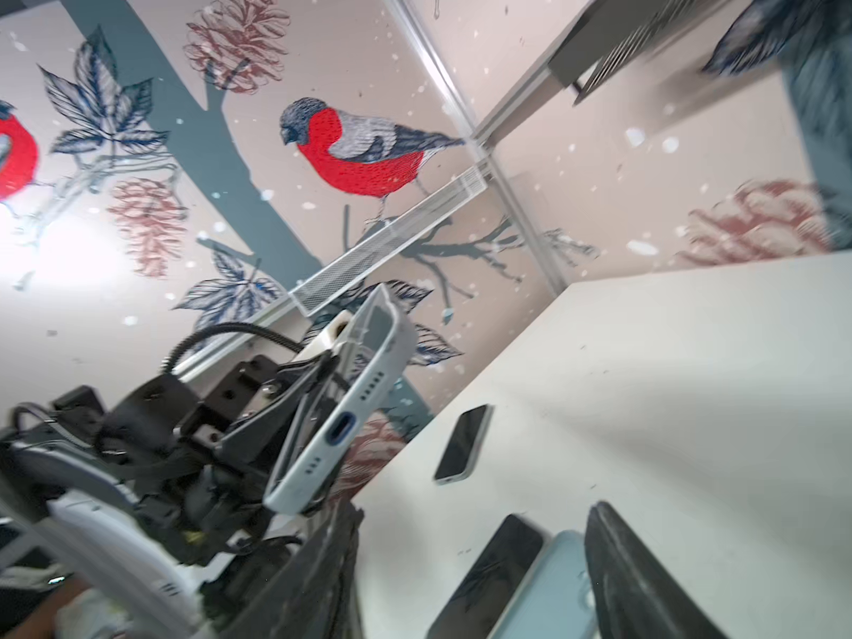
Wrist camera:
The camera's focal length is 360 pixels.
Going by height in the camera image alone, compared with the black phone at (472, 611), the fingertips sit higher.
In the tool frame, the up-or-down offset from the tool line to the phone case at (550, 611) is 0.274 metres down.
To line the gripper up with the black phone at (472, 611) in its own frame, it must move 0.319 metres down.
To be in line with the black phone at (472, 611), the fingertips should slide 0.002 metres right.
